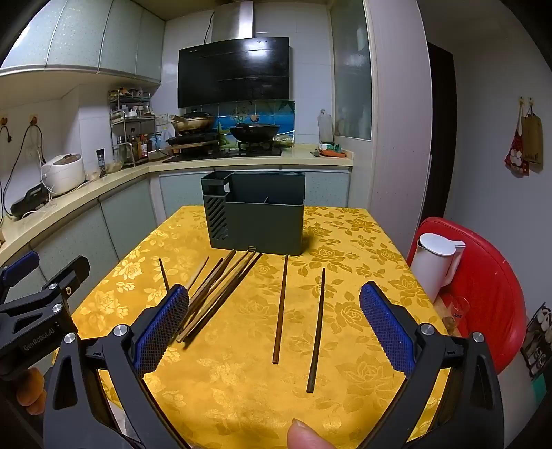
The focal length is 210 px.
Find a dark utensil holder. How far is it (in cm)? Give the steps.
Pixel: (254, 211)
Opposite edges: (252, 250), (253, 171)
Size in pixels = √((253 − 252)² + (250 − 171)²) = 79 px
Physical size ≈ 16.8 cm
Distance from the camera = focal length × physical size / size in pixels = 210 × 16.8 / 79 = 44.7 cm
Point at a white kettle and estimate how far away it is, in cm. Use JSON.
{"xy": [437, 255], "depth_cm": 46.9}
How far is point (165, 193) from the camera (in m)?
1.174
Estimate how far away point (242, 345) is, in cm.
25.0
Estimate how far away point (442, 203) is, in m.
1.650
